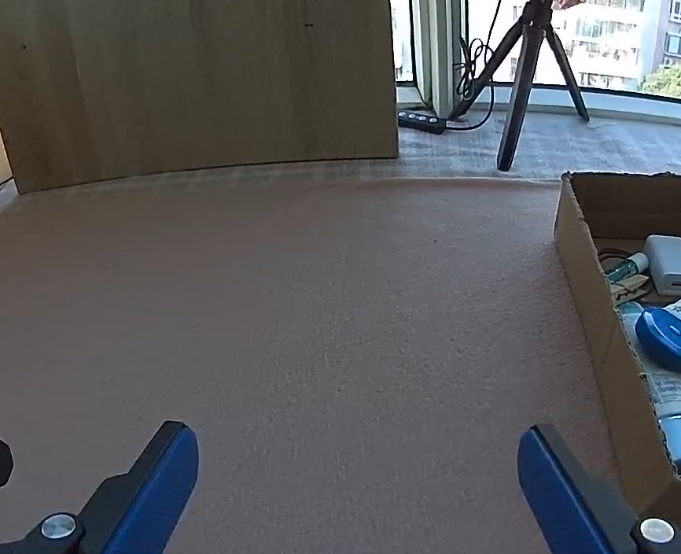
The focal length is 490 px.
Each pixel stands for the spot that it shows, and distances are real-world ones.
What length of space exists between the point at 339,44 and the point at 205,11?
15.0cm

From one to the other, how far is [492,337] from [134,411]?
10.01 inches

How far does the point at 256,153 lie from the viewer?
21.01 inches

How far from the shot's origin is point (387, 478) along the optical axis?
0.256m

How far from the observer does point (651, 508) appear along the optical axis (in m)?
0.190

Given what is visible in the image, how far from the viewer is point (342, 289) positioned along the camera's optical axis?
37.3 cm

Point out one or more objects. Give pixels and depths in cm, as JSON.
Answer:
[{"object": "blue round case", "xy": [668, 338], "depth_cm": 24.0}, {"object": "tripod", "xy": [535, 25], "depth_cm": 43.1}, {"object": "white charger", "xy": [671, 264], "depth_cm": 30.8}, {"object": "cardboard box", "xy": [612, 350], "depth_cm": 25.2}, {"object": "wooden board", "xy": [196, 12], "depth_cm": 45.1}]

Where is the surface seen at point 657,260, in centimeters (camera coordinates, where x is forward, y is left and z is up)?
(31.5, -24.3, 1.5)

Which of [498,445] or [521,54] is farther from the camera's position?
[521,54]

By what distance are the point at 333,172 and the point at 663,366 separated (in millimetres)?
371

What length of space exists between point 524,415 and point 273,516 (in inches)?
6.32

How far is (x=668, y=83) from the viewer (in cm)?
54.5

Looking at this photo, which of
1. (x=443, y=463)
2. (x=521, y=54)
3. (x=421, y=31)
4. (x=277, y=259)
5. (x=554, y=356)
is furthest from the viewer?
(x=421, y=31)

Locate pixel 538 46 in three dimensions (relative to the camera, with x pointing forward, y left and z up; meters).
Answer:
(0.436, -0.204, 0.243)

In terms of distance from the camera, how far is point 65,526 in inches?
2.64

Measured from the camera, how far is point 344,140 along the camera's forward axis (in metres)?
0.513

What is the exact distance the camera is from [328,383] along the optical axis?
0.310 m

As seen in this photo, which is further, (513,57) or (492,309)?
(513,57)
